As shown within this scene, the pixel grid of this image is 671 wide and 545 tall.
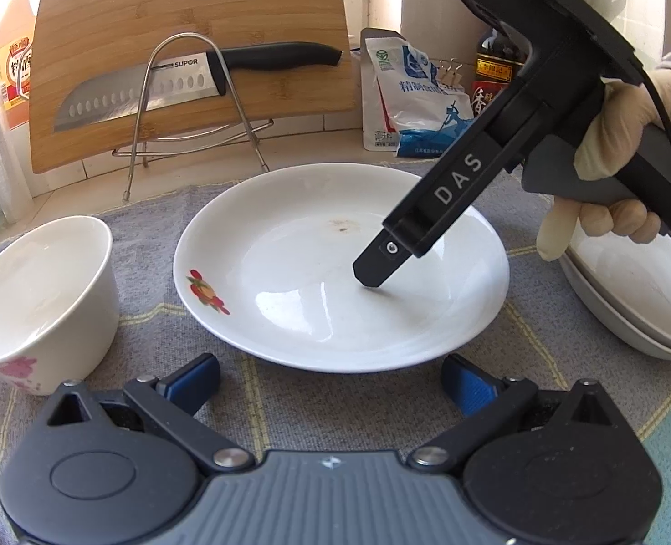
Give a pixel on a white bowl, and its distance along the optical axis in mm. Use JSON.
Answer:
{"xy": [39, 295], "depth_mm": 155}

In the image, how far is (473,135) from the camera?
103mm

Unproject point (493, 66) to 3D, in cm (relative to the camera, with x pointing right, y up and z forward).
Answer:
(19.2, 25.0, 33.0)

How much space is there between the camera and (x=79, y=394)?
0.07m

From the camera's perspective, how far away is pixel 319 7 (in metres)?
0.29

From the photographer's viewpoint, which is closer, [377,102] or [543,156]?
[543,156]

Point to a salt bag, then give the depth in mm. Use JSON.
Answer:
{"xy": [416, 104], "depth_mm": 347}

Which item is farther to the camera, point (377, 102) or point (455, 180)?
point (377, 102)

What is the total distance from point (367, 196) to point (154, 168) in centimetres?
26.2

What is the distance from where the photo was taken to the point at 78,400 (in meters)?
0.07

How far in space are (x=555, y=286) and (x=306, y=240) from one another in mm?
177

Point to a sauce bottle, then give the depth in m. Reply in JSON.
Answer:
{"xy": [495, 75], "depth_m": 0.335}

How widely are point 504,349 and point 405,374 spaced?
59mm

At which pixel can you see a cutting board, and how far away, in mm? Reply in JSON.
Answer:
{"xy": [266, 13], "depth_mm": 274}

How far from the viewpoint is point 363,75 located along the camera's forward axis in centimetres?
36.6

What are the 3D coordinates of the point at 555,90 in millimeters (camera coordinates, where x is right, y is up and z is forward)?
(73, 61, 85)

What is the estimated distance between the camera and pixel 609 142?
9.3 cm

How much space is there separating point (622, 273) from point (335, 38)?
0.35 metres

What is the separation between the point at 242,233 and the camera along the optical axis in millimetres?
216

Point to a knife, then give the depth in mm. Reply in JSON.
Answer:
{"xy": [189, 86], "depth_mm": 267}

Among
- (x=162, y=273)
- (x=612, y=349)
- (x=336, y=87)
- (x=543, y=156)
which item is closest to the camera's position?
(x=543, y=156)

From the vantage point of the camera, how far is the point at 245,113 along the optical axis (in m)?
0.30
